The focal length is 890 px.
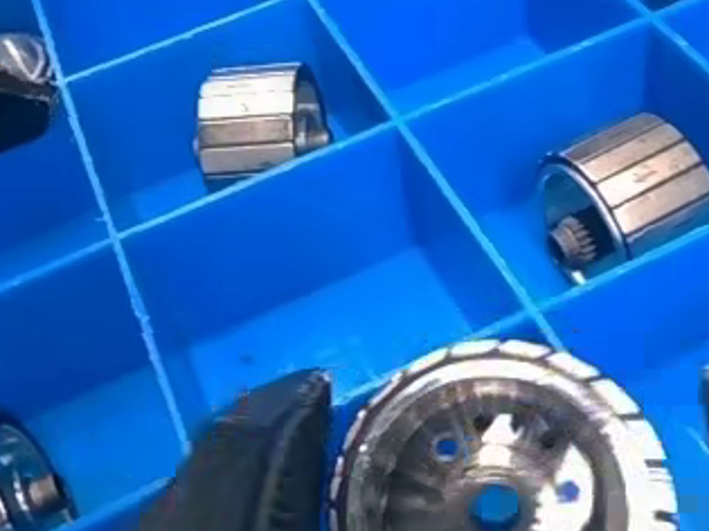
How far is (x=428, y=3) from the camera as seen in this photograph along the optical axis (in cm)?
21.0

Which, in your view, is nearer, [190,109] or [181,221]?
[181,221]

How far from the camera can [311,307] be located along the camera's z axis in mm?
189

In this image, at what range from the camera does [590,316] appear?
0.478ft

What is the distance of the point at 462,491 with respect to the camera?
0.101m

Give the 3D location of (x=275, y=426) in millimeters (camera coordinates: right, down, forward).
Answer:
(-7, 16, 87)

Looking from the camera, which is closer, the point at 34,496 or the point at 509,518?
the point at 509,518

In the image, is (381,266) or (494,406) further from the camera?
(381,266)

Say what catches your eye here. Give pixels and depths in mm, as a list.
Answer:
- metal roller (496, 507): 102 mm

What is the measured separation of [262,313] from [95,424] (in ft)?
0.130

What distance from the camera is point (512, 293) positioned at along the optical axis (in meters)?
0.146

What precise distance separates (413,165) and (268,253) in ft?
0.110

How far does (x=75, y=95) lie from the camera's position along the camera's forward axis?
0.189 meters

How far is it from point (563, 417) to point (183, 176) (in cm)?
13.7

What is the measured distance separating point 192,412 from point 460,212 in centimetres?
5.9

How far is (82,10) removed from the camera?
225 mm

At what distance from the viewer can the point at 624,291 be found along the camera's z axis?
0.144 meters

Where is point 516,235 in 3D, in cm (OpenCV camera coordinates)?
(3.6, -0.7, 19.3)
